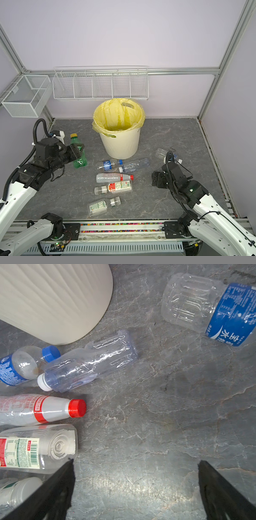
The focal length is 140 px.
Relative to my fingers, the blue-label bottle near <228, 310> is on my right.
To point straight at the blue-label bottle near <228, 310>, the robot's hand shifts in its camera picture up.
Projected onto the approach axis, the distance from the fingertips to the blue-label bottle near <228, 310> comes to 5.0 inches.
